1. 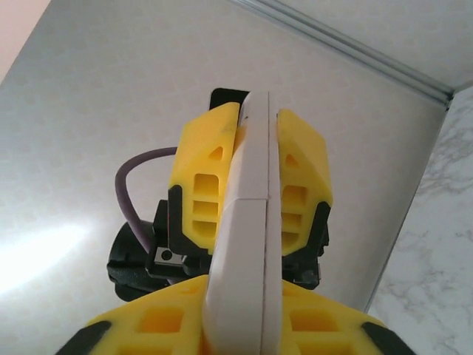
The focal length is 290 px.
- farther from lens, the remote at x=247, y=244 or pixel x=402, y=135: Pixel x=402, y=135
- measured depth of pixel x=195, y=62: 0.689 metres
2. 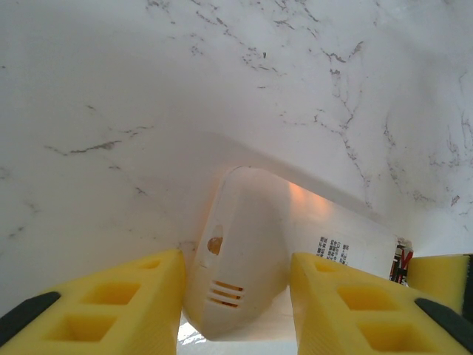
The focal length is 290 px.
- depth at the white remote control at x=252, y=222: 0.088 metres
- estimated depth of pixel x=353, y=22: 0.135 metres
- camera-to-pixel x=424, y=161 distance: 0.182 metres
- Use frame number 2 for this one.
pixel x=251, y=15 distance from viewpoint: 0.104 metres
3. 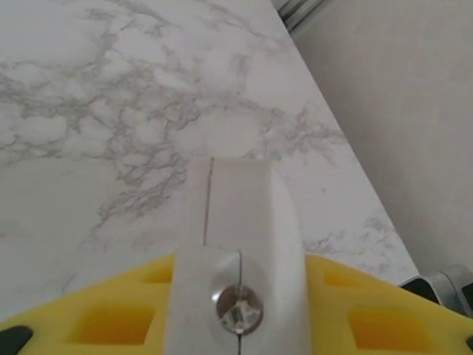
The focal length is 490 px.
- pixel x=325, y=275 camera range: 0.083 metres
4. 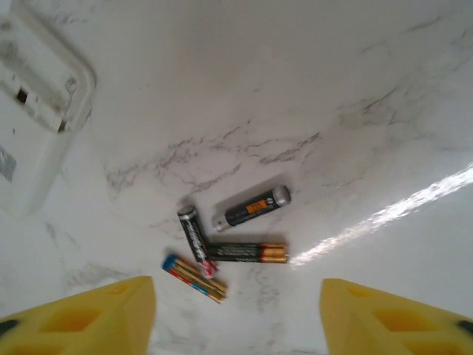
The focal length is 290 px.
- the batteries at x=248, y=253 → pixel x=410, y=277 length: 0.077 metres
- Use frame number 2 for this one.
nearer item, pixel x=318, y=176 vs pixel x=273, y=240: Pixel x=273, y=240
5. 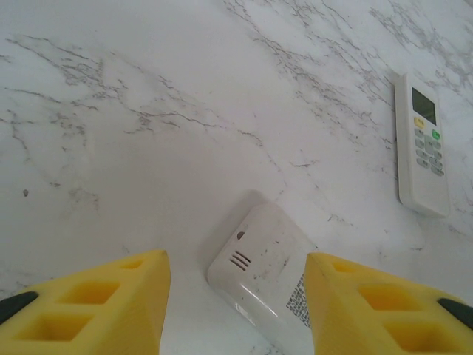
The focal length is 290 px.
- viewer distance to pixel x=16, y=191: 0.112 metres
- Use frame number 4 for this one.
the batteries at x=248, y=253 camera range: 0.150 metres
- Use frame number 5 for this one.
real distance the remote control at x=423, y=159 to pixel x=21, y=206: 0.274 metres
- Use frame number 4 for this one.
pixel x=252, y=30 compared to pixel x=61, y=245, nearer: Pixel x=252, y=30
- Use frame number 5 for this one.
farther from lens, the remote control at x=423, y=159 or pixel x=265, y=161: The remote control at x=423, y=159
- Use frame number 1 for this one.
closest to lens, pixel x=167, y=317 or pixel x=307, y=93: Pixel x=167, y=317
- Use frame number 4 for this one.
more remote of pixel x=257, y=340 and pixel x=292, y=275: Pixel x=257, y=340
